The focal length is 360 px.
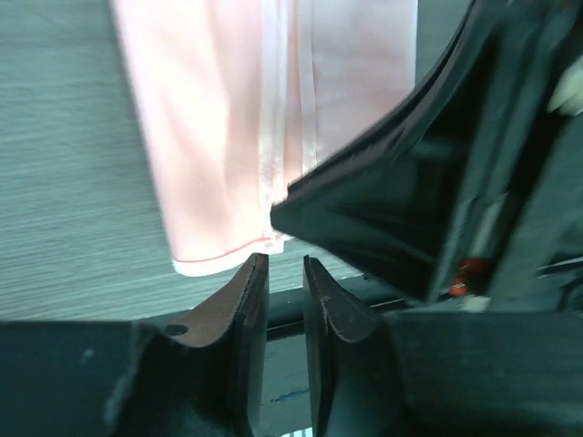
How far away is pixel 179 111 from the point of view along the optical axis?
0.177 m

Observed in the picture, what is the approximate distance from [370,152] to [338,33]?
0.326 ft

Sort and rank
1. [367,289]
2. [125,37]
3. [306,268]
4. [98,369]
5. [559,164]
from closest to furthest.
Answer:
[98,369]
[559,164]
[306,268]
[125,37]
[367,289]

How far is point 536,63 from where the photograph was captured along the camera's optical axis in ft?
0.256

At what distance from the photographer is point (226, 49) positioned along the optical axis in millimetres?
175

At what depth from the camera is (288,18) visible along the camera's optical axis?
0.182 meters

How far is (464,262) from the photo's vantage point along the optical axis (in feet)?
0.400

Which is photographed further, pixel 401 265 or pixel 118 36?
pixel 118 36

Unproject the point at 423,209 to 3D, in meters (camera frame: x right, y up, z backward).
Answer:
(0.046, 0.004, -0.126)

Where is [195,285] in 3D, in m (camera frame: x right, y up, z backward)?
(-0.063, -0.042, -0.233)

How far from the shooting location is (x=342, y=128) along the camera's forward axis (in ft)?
0.692

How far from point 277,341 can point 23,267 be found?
17.0 cm

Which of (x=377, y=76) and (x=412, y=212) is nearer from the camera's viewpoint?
(x=412, y=212)

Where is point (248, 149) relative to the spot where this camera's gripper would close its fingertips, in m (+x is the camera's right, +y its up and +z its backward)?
(-0.021, 0.057, -0.047)

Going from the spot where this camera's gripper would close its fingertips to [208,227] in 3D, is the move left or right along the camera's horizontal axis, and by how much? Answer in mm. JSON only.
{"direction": "left", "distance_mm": 44}

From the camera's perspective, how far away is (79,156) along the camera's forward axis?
0.608 feet

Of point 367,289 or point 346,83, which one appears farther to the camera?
point 367,289

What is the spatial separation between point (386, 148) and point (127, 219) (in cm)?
15.4

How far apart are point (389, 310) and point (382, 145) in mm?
200

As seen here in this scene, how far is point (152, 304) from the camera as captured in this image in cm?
23.0

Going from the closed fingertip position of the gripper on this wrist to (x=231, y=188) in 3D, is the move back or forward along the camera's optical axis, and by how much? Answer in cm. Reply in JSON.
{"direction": "forward", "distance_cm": 5.3}

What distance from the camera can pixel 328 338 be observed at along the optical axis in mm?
65

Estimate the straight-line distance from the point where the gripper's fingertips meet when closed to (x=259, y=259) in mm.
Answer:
15

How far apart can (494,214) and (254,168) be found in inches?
5.10

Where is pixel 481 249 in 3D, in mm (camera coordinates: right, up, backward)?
(61, -10, -115)

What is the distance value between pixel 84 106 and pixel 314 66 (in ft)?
0.396

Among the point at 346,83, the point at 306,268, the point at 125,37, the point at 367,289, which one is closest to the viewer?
the point at 306,268
